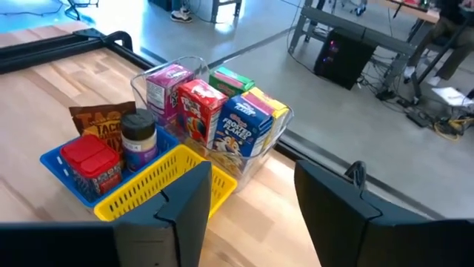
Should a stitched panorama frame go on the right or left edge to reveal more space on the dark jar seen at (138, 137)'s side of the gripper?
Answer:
left
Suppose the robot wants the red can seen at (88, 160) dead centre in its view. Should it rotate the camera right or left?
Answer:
left
